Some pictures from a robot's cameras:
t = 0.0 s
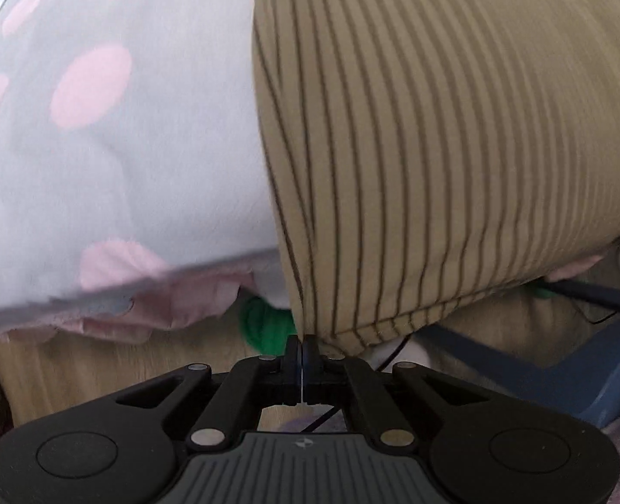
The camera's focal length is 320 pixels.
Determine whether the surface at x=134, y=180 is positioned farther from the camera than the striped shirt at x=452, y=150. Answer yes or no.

yes

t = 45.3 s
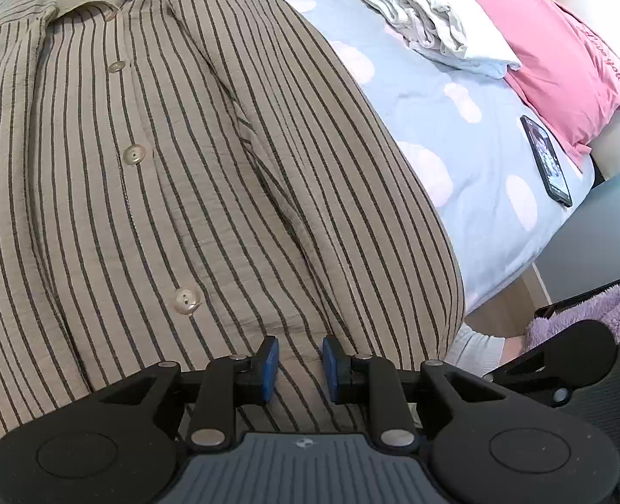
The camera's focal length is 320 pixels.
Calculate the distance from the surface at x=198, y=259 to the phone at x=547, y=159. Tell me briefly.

51.0 cm or so.

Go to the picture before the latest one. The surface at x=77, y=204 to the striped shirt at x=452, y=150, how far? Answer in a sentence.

It comes to 22.4 cm.

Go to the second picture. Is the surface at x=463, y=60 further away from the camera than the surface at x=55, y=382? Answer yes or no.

yes

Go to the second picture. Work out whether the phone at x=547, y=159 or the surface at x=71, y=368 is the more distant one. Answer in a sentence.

The phone at x=547, y=159 is further away.

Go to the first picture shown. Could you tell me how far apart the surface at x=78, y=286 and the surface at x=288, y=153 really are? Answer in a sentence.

That's roughly 16.0 cm.

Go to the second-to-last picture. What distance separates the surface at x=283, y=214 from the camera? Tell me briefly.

14.7 cm from the camera.

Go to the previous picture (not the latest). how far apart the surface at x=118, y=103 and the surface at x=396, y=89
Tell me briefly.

Approximately 17.4 cm.

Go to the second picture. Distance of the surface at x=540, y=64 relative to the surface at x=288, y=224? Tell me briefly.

About 63.9 cm apart.

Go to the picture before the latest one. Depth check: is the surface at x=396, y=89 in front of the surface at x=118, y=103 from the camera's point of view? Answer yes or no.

yes

